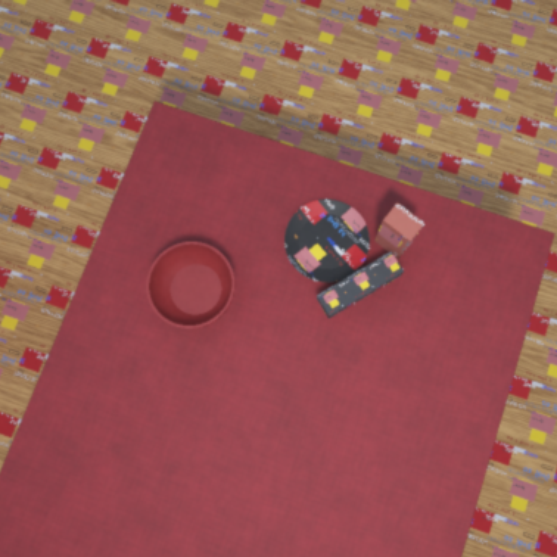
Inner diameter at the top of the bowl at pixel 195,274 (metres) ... 0.152
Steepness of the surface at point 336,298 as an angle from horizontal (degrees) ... 1
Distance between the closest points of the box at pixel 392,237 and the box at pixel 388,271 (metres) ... 0.008
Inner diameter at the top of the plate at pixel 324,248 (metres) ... 0.162
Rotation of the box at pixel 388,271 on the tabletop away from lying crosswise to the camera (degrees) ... 30
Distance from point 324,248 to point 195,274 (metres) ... 0.256
